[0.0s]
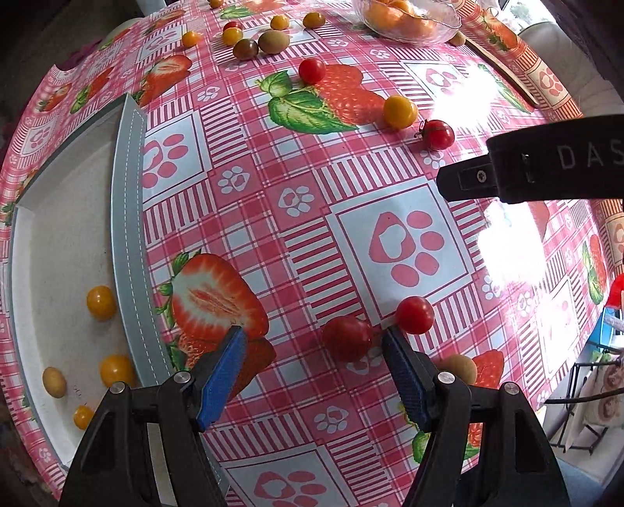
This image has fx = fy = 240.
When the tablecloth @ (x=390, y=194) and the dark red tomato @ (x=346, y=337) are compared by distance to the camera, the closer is the dark red tomato.
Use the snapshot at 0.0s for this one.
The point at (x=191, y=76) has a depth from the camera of 5.8in.
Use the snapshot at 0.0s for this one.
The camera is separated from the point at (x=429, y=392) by 2.6in.
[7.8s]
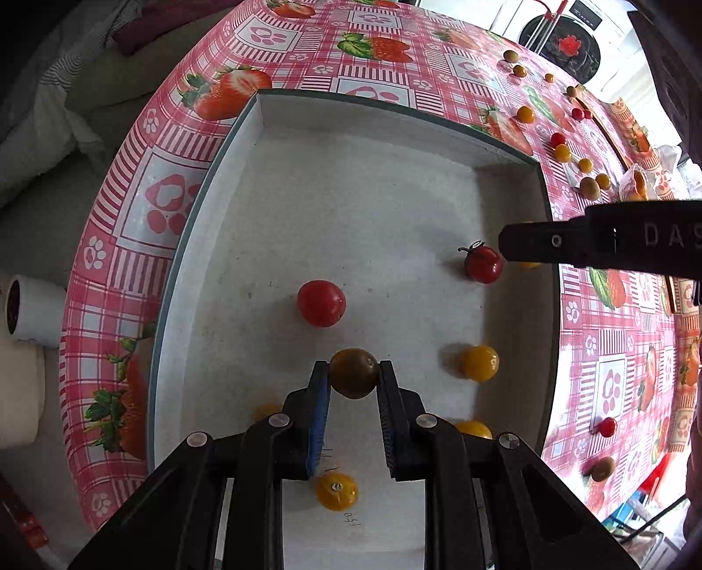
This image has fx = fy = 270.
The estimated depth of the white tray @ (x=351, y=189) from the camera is 6.3in.
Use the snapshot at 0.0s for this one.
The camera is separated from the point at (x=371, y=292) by 5.0in.
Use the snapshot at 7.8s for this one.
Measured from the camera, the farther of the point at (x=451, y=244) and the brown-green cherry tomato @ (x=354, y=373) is the point at (x=451, y=244).
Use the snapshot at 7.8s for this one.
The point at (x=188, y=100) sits 5.5in from the camera.
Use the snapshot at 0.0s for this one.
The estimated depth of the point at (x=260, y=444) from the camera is 4.5in.
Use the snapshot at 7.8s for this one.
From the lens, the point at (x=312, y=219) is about 6.1in away.
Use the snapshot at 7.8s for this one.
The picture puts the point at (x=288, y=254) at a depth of 5.8in.
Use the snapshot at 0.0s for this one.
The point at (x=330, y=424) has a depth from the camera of 4.6in.
